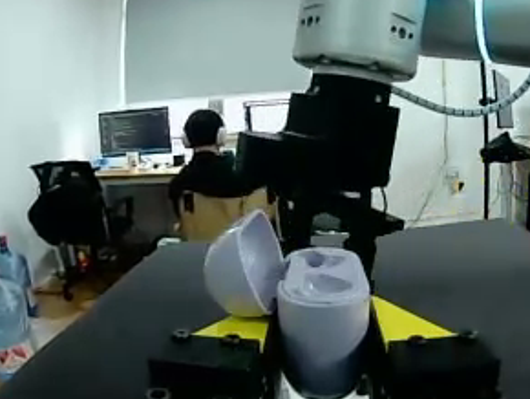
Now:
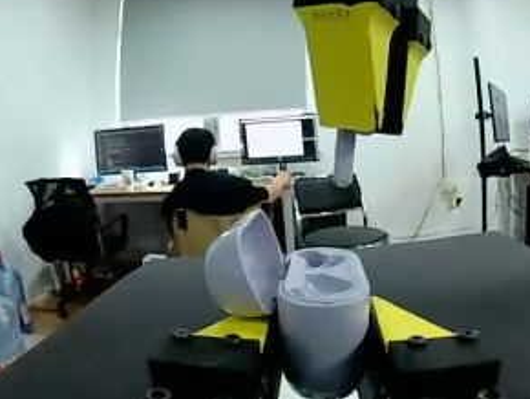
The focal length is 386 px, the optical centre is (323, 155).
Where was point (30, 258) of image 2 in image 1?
[35, 242]
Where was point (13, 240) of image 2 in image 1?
[19, 224]
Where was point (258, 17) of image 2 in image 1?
[262, 0]
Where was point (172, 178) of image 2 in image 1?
[178, 160]
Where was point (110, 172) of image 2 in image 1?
[115, 154]
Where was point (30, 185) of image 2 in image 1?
[35, 169]
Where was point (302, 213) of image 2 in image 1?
hidden
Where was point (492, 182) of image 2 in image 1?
[495, 168]
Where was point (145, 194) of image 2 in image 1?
[150, 176]
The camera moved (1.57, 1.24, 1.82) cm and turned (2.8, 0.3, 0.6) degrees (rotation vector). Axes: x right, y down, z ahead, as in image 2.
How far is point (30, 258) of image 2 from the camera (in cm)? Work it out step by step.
Same point in image 1: (35, 242)
Lens distortion: too large to triangulate
Depth by eye ≈ 189.1 cm
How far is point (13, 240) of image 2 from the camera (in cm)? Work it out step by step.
Same point in image 1: (19, 224)
Lens distortion: too large to triangulate
Depth by eye ≈ 175.3 cm
